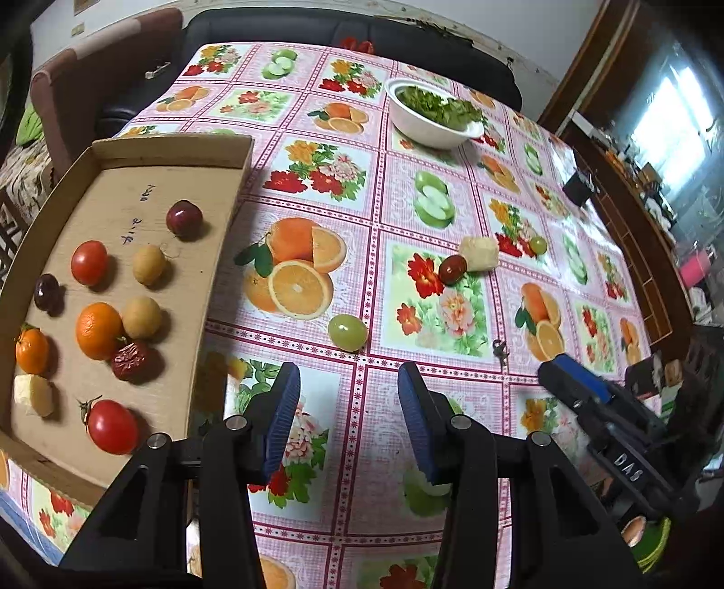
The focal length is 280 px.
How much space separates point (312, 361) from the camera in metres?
0.173

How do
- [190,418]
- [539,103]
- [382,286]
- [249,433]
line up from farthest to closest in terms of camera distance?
[539,103] > [382,286] > [190,418] > [249,433]

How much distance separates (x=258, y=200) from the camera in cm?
22.5

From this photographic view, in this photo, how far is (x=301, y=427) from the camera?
0.152 m

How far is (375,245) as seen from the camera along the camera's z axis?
0.751 ft

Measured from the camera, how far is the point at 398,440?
0.522ft

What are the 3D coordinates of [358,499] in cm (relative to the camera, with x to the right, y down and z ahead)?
(0.6, 12.1, 13.6)

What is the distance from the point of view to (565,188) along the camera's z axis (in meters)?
0.398

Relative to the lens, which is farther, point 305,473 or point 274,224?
point 274,224

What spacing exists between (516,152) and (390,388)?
0.488 meters

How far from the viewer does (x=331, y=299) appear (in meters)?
0.197

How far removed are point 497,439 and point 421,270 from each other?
0.558ft

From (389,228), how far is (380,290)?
0.217ft

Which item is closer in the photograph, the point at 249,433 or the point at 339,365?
the point at 249,433

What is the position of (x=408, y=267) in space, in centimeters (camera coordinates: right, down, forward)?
(5.0, -2.4, 22.5)

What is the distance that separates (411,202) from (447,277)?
9.1 centimetres

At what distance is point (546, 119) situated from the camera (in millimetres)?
1056
